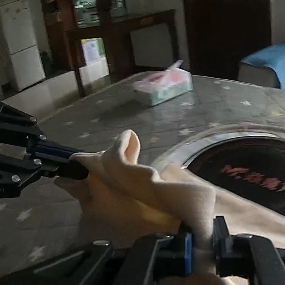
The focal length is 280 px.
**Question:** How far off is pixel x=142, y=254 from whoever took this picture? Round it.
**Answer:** 3 inches

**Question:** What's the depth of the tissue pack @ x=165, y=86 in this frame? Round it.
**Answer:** 25 inches

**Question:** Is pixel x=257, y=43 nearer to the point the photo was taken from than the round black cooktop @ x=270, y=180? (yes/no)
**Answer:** No

